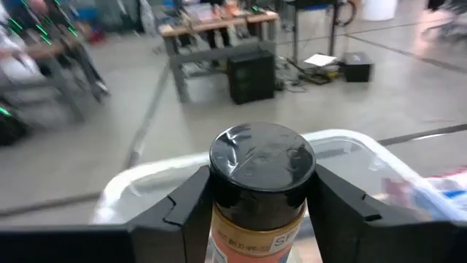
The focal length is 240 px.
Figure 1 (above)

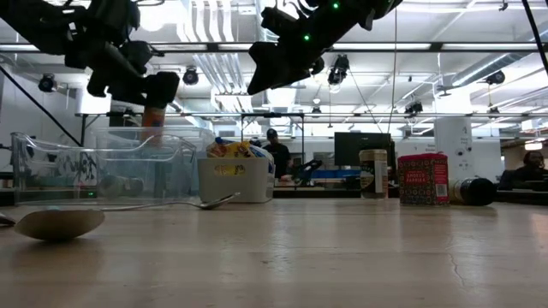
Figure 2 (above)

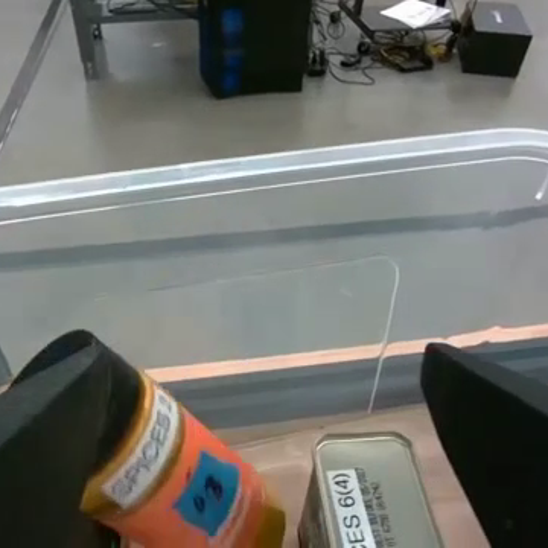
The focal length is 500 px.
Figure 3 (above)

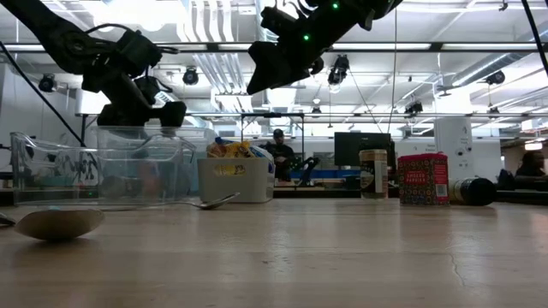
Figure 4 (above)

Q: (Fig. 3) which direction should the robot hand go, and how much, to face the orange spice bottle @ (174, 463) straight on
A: left: 1 inch, then down: 2 inches
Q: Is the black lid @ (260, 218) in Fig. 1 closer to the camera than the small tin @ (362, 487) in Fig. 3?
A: yes
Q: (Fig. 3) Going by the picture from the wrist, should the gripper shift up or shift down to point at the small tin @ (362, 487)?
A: down
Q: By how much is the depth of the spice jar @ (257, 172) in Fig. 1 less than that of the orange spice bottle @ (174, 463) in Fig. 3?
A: 3 inches
